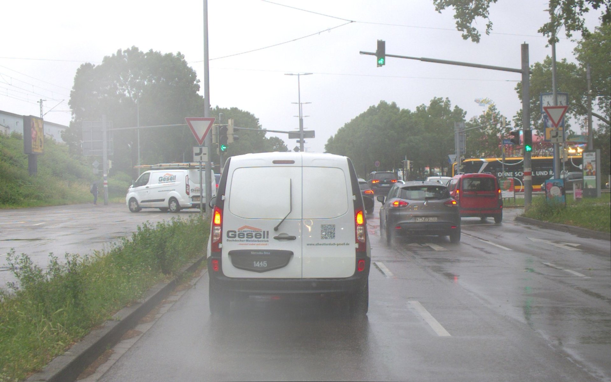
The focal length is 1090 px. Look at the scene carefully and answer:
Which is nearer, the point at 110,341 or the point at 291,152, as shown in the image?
the point at 110,341

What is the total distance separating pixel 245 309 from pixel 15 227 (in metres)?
27.5

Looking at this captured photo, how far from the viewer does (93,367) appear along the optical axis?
8301 mm

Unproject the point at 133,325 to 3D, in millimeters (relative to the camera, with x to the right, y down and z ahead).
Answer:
(-1635, 1321, 10512)

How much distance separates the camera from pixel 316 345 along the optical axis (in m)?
10.9

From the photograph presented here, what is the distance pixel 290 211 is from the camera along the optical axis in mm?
11037

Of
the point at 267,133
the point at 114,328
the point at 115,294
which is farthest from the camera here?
the point at 115,294

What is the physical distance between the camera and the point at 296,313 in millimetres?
11000

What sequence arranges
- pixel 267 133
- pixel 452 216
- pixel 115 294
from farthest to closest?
1. pixel 452 216
2. pixel 115 294
3. pixel 267 133

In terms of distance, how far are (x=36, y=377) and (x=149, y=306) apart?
13.3 feet

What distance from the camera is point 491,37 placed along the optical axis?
101ft

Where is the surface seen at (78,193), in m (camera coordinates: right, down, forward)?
(-16.27, 0.42, 78.96)

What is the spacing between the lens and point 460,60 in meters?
38.3

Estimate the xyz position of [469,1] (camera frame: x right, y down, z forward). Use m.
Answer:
(4.69, -5.19, 30.74)

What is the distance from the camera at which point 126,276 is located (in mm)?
13687

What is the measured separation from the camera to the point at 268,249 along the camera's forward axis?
1104 centimetres

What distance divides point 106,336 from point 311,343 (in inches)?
90.1

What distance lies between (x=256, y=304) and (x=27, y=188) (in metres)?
65.0

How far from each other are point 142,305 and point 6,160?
216 feet

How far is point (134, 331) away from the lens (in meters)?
10.5

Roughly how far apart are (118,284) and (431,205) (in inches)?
491

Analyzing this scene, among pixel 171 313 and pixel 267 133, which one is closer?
pixel 267 133

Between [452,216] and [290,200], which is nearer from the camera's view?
[290,200]
